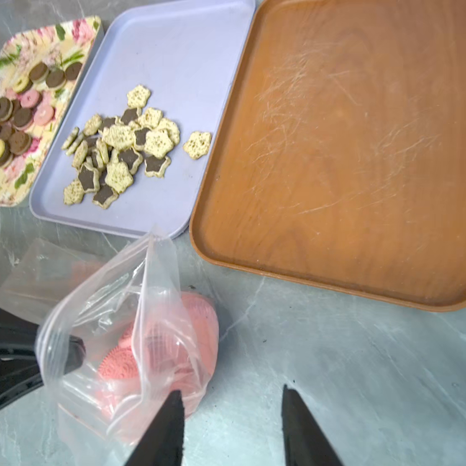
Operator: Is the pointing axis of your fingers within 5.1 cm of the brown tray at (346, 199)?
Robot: No
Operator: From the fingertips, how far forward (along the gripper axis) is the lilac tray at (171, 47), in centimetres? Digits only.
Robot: 36.6
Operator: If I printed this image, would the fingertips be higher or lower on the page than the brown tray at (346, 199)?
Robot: Lower
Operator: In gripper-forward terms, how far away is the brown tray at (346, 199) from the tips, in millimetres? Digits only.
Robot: 159
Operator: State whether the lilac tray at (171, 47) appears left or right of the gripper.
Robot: left
